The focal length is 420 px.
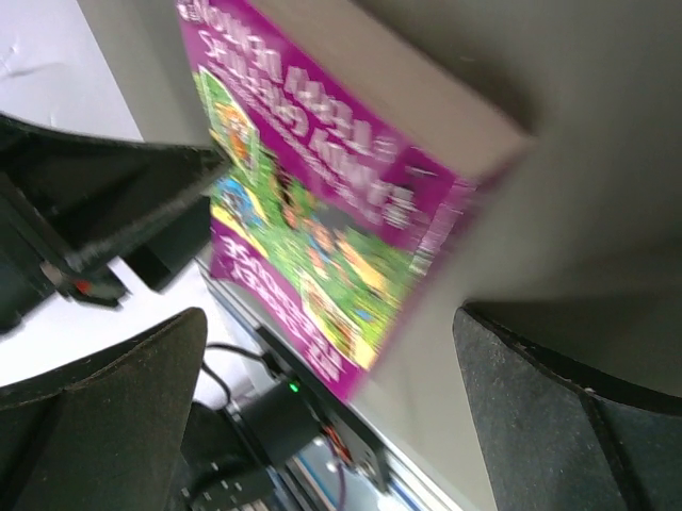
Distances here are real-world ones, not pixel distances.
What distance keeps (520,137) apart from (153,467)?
4.76 inches

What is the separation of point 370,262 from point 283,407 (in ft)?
0.85

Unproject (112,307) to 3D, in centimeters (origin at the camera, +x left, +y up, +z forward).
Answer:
(12.6, -2.7, 22.9)

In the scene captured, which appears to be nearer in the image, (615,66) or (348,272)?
(615,66)

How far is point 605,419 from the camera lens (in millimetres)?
67

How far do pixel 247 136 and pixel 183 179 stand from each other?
4.5 centimetres

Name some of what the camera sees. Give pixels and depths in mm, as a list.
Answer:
- book (320, 202): 148 mm

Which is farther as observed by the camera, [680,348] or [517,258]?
[517,258]

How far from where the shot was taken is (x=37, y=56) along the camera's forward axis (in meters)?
0.42

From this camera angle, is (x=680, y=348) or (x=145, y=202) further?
(x=145, y=202)

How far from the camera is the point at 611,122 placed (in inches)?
3.17

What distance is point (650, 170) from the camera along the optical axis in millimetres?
79

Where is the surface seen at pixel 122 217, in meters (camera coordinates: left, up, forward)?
(0.095, 0.018, 0.180)

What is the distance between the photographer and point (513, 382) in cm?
10.1

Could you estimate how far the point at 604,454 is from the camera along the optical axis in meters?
0.07

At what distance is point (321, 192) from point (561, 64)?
0.08m

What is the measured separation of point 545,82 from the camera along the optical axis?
0.286 feet

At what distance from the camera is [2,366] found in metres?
0.50
